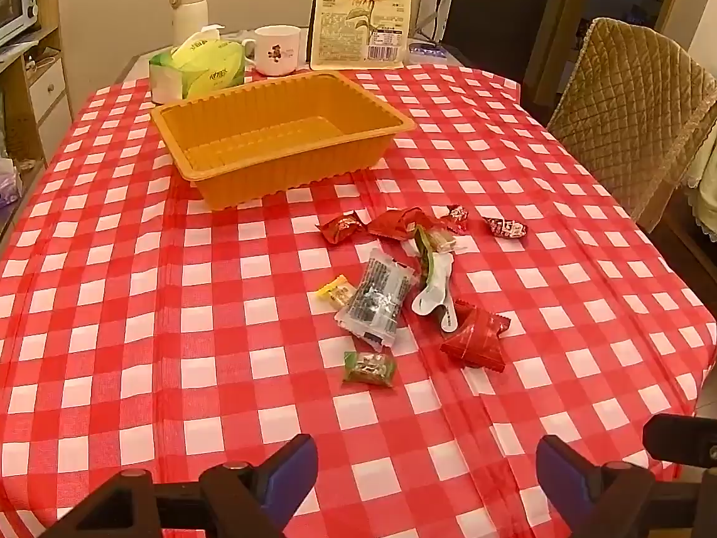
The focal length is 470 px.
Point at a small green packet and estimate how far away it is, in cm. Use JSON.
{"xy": [368, 367], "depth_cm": 35.1}
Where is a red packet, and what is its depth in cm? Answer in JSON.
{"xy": [476, 336], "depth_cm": 36.7}
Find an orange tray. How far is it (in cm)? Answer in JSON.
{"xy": [282, 136], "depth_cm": 57.7}
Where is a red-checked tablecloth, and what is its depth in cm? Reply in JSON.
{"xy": [125, 340], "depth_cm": 33.4}
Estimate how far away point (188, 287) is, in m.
0.382
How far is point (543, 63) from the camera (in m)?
2.755
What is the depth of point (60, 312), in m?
0.334
